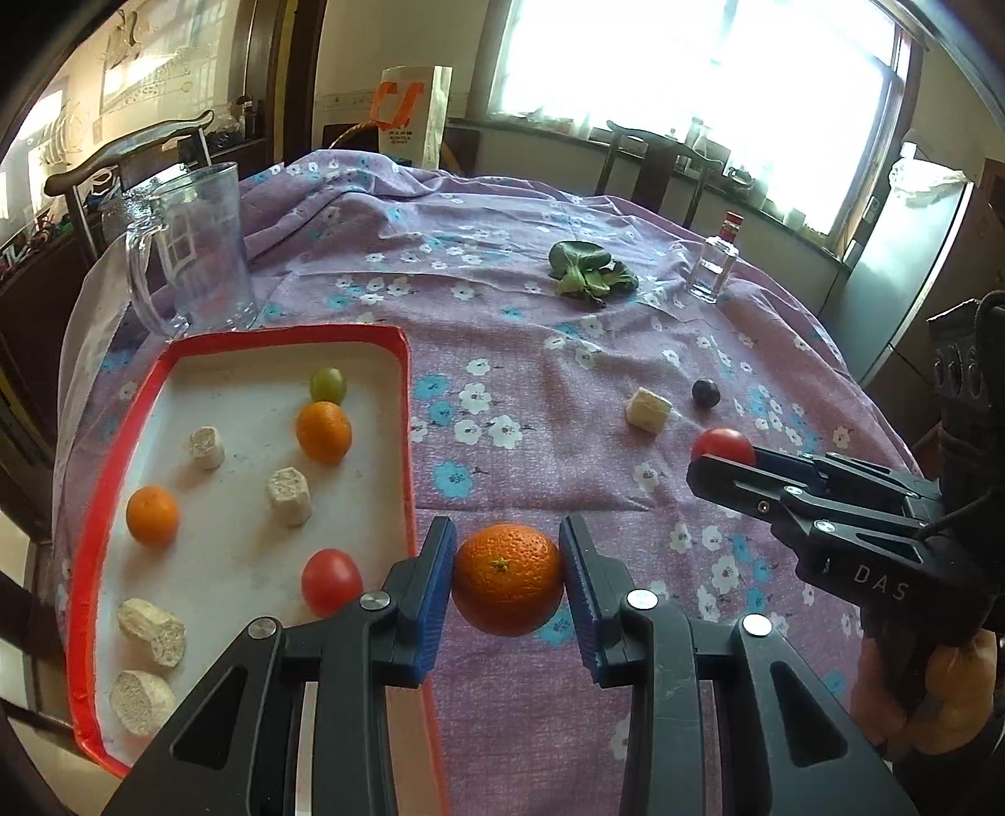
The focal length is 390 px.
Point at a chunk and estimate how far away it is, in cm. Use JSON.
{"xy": [647, 409], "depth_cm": 26.9}
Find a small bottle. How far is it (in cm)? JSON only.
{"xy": [713, 270], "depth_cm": 46.3}
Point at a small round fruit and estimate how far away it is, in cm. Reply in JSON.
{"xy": [706, 393], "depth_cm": 30.9}
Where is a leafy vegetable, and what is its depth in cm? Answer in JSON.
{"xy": [591, 270], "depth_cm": 41.9}
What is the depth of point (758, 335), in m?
0.430
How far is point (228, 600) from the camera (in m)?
0.147
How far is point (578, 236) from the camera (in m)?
0.548
